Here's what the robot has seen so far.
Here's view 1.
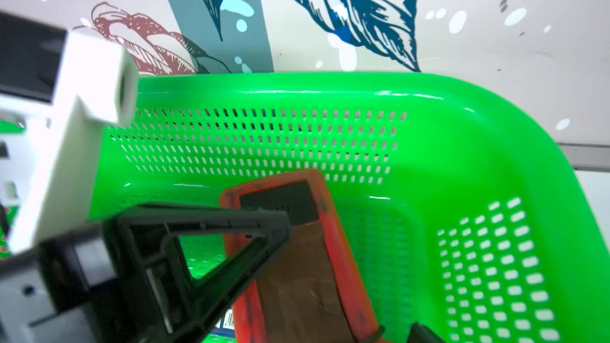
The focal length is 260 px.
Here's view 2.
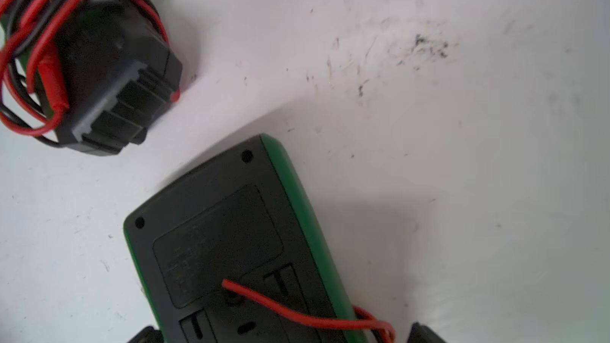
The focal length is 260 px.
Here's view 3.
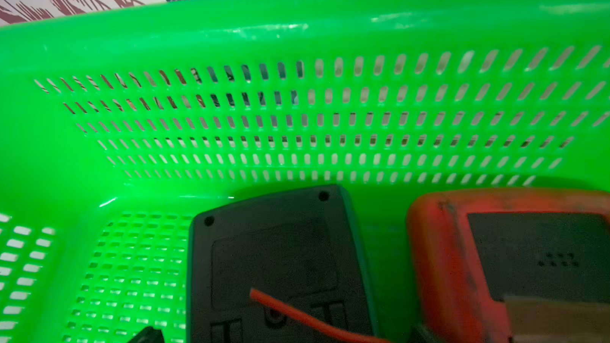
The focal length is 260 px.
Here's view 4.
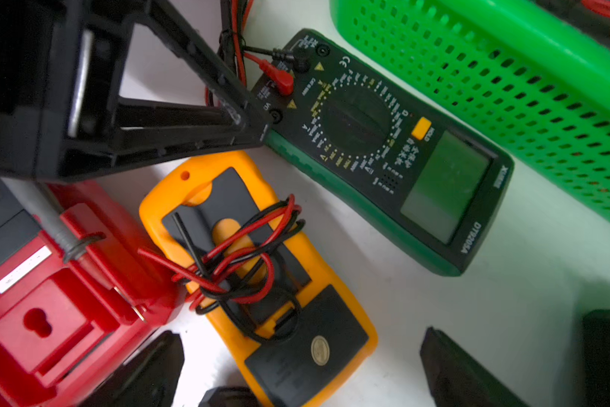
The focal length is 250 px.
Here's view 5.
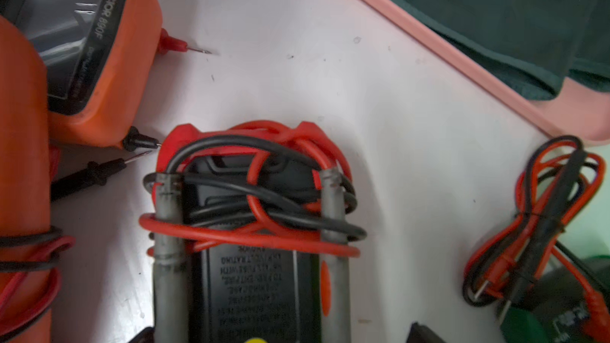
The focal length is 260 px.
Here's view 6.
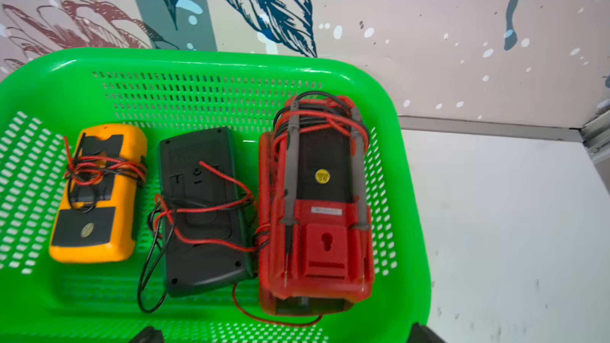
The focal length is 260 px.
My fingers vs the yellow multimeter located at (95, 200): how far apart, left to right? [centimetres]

left: 18.4 centimetres

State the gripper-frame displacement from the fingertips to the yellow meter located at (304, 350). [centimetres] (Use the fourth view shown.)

right: 0.2 centimetres, then down: 3.1 centimetres, then forward: 1.8 centimetres

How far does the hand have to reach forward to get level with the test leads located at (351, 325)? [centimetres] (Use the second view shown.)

0.5 centimetres

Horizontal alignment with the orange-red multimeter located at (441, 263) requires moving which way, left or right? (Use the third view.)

right

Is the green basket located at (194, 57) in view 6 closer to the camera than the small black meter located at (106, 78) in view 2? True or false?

false

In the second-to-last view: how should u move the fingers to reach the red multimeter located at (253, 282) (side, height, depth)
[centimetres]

left: 1.1 centimetres, then up: 1.9 centimetres, then forward: 0.7 centimetres

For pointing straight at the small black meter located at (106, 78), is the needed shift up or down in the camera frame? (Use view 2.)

up

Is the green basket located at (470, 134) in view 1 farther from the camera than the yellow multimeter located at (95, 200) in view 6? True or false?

false

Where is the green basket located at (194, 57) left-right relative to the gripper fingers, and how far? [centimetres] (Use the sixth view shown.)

left: 9.4 centimetres

